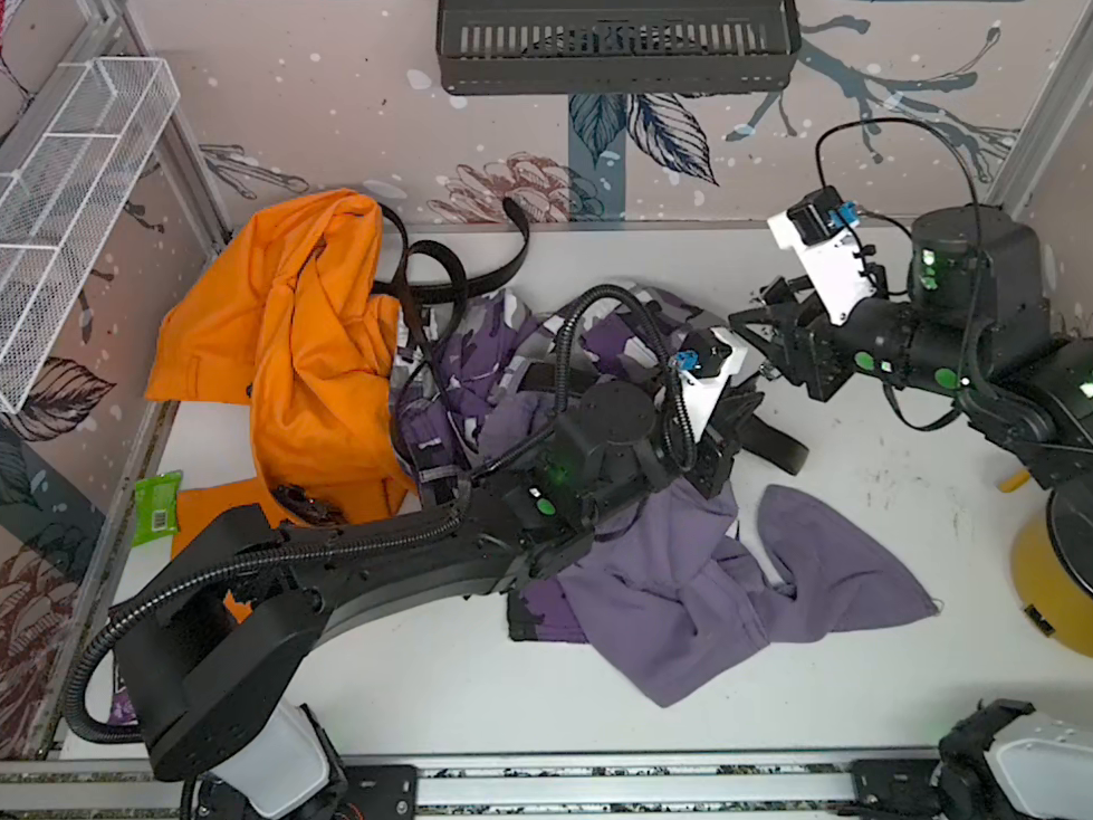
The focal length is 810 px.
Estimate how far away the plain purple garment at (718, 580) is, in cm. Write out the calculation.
Edges: (573, 633), (863, 526)
Physical size ≈ 34.9 cm
Size in the image = √((863 - 573)² + (633 - 526)²) = 309 px
Depth = focal length × physical size / size in the image = 810 × 34.9 / 309 = 91.5 cm
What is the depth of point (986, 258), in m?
0.47
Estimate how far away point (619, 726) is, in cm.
80.5
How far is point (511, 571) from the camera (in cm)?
57.5
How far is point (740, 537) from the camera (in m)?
0.91
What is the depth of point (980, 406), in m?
0.49
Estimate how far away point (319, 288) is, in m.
0.97
